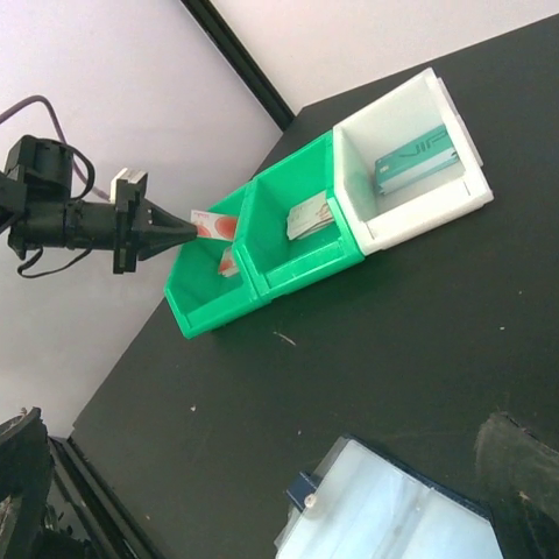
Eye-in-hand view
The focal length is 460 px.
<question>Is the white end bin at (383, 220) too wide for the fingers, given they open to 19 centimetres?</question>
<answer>no</answer>
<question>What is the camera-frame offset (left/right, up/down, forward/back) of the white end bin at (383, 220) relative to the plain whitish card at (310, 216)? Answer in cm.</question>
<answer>5 to the right, 3 down and 15 back</answer>
